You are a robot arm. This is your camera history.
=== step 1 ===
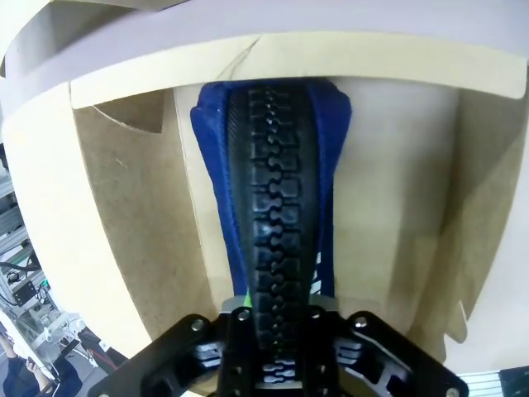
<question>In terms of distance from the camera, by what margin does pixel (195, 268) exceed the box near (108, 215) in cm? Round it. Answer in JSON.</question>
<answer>{"value_cm": 8}</answer>
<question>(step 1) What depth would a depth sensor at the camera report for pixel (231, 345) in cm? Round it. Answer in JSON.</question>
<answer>{"value_cm": 9}</answer>
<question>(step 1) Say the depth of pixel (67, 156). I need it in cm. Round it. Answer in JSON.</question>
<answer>{"value_cm": 14}</answer>
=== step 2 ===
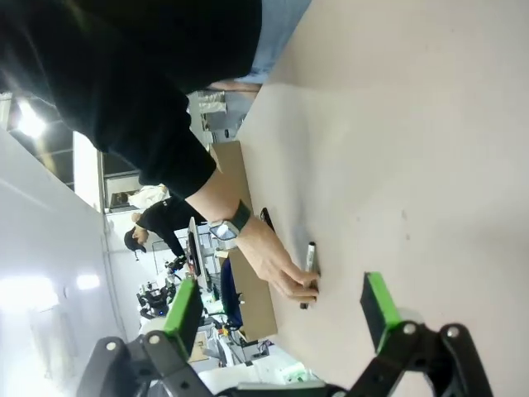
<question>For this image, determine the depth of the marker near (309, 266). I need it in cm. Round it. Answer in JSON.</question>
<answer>{"value_cm": 49}</answer>
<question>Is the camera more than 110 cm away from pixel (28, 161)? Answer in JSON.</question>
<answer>{"value": true}</answer>
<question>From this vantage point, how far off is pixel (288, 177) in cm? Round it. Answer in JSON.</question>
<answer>{"value_cm": 53}</answer>
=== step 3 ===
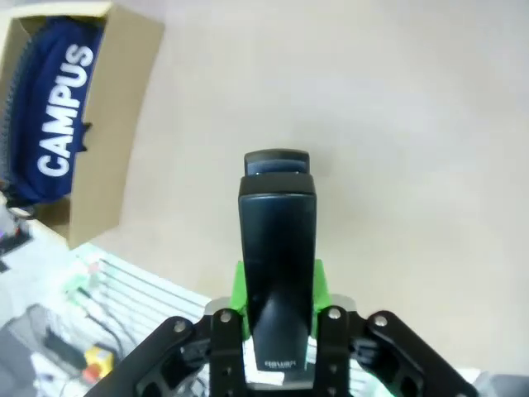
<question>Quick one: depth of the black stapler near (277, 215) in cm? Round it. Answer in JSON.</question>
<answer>{"value_cm": 10}</answer>
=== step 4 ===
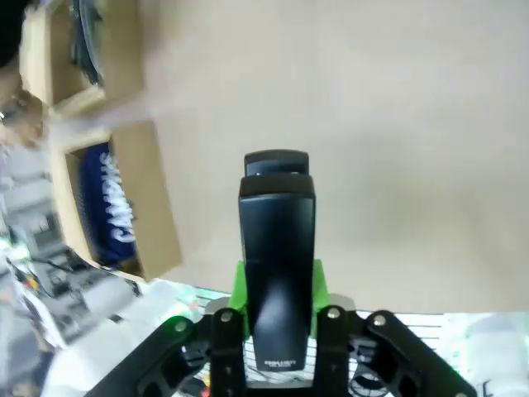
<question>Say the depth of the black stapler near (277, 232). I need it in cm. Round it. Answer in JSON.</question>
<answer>{"value_cm": 10}</answer>
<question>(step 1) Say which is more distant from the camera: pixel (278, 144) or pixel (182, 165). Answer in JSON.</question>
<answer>{"value": "pixel (182, 165)"}</answer>
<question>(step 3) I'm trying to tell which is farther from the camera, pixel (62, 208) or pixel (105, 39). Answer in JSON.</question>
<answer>{"value": "pixel (62, 208)"}</answer>
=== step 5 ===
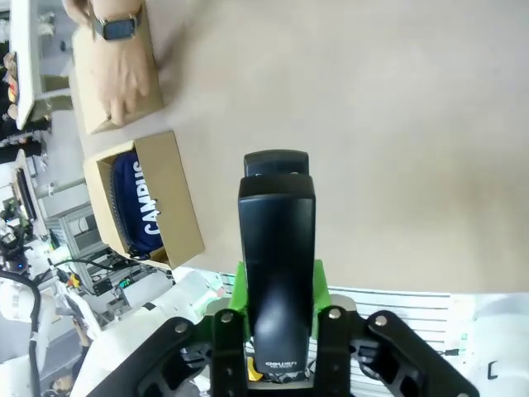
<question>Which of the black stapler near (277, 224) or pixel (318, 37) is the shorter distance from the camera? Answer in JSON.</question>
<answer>{"value": "black stapler near (277, 224)"}</answer>
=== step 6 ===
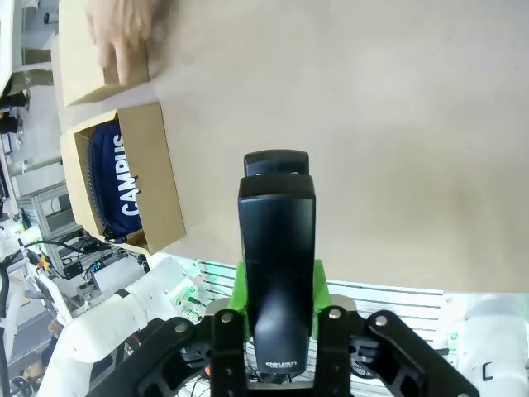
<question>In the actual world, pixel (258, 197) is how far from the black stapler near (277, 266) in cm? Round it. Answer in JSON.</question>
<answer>{"value_cm": 3}</answer>
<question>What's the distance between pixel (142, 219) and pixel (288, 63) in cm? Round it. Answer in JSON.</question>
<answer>{"value_cm": 31}</answer>
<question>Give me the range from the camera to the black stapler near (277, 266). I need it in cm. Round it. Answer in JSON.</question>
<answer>{"value_cm": 11}</answer>
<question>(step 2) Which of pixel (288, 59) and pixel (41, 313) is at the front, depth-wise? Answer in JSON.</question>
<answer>{"value": "pixel (288, 59)"}</answer>
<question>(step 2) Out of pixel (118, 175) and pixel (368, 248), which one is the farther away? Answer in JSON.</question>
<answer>{"value": "pixel (118, 175)"}</answer>
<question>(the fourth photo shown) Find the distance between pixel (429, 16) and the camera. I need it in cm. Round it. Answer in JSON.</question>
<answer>{"value_cm": 23}</answer>
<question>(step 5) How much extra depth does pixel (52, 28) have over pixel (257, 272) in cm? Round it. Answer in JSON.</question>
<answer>{"value_cm": 237}</answer>
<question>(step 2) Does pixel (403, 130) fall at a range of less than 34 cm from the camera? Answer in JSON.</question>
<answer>{"value": true}</answer>
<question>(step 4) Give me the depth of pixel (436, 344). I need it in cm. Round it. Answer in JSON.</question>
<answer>{"value_cm": 46}</answer>
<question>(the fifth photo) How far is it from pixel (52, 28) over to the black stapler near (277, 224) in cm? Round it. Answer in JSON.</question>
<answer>{"value_cm": 410}</answer>
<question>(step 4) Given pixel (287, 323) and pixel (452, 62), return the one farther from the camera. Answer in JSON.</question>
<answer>{"value": "pixel (452, 62)"}</answer>
